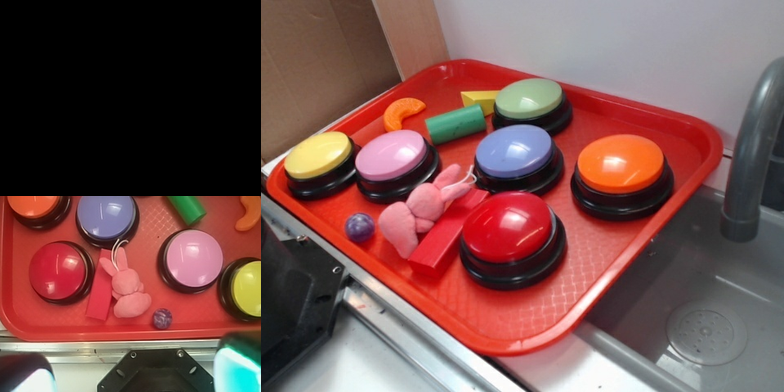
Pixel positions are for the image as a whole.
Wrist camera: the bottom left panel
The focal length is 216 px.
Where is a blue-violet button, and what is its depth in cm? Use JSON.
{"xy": [107, 213], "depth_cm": 27.4}
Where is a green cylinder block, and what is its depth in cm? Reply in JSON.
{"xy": [185, 199], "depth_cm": 28.0}
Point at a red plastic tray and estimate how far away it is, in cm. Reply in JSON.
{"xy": [12, 319], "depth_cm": 28.9}
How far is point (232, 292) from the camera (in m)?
0.273
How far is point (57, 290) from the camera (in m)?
0.274
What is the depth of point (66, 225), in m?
0.305
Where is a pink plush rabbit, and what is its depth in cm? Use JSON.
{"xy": [125, 287], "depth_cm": 27.0}
